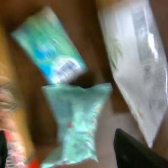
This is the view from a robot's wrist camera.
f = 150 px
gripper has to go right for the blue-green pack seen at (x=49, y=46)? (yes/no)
No.

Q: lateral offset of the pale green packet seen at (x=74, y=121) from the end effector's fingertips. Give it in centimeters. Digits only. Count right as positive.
1.6

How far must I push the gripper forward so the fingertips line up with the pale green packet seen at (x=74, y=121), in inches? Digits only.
2.9

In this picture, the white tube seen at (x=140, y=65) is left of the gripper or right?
right

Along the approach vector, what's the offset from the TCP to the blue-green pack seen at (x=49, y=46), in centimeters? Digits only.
9.8

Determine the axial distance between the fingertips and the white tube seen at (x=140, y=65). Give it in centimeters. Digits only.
9.9

